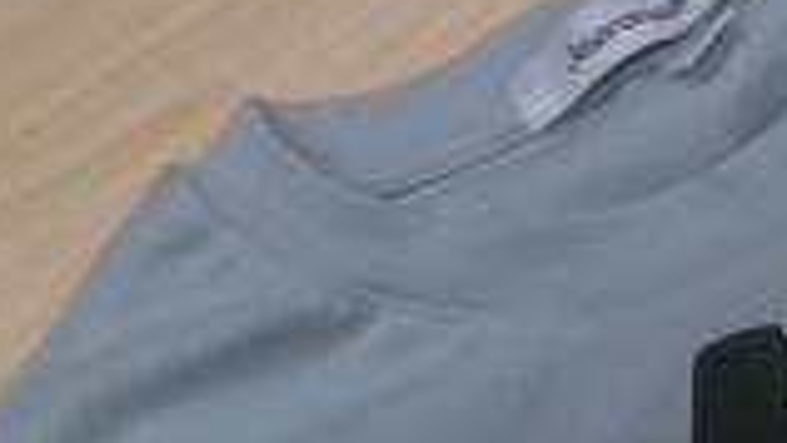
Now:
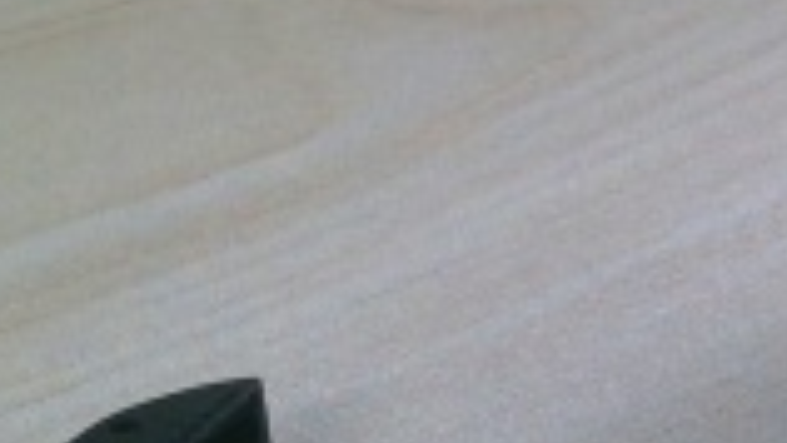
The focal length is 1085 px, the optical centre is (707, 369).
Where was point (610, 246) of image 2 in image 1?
out of view
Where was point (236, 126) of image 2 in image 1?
out of view
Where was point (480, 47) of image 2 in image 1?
out of view
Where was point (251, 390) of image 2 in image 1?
on the gripper
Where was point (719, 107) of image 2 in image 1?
out of view
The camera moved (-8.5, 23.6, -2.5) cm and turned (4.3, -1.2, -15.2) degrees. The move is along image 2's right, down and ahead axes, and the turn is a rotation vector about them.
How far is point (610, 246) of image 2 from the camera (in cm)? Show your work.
Same point in image 1: out of view, so can't triangulate
Depth ≈ 11.3 cm
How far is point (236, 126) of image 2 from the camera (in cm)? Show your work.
Same point in image 1: out of view, so can't triangulate
Depth ≈ 12.0 cm
